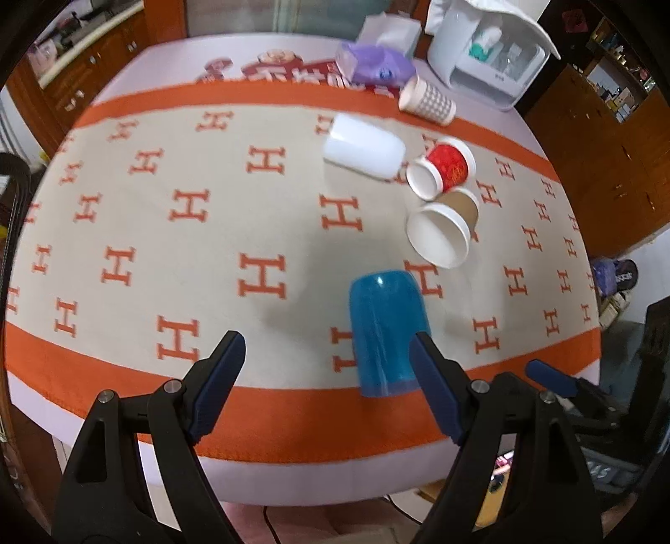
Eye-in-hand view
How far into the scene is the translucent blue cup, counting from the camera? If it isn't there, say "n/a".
I'd say 0.207 metres.
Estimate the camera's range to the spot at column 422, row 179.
About 0.308 metres from the camera.
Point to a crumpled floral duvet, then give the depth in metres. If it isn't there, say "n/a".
n/a
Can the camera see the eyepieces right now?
No
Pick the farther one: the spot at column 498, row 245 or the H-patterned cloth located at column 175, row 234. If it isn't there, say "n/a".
The spot at column 498, row 245 is more distant.
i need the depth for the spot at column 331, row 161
The spot at column 331, row 161 sits about 0.323 metres away.
